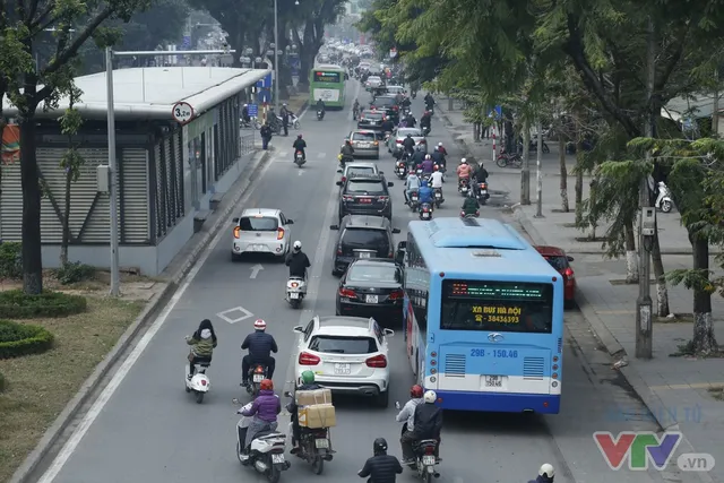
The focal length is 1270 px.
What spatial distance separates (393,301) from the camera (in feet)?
90.0

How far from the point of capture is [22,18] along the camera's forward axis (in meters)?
26.8

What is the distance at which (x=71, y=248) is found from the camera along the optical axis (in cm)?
3250

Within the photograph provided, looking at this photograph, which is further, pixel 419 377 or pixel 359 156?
pixel 359 156

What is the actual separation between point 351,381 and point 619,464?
15.1 feet

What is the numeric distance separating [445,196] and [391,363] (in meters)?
27.2

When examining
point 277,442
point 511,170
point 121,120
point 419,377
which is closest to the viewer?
point 277,442

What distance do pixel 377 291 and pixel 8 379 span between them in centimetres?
859

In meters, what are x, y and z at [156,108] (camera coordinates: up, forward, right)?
(3.28, 31.20, -5.04)

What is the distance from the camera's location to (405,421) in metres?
18.0

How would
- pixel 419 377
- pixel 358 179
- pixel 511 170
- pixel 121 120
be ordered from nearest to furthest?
pixel 419 377
pixel 121 120
pixel 358 179
pixel 511 170

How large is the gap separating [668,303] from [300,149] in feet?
106

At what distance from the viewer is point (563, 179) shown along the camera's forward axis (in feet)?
146

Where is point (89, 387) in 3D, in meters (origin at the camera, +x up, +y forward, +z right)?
(-2.51, 21.88, -4.68)

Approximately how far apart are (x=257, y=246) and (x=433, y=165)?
1689cm

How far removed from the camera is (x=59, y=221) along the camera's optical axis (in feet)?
107

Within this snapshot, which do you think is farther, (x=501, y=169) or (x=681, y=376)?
(x=501, y=169)

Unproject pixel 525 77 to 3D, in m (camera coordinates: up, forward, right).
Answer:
(3.27, 25.31, 3.25)

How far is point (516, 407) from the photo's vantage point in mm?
19984

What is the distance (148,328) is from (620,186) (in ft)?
34.5

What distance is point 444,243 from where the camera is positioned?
73.0ft

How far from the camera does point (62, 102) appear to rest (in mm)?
32500
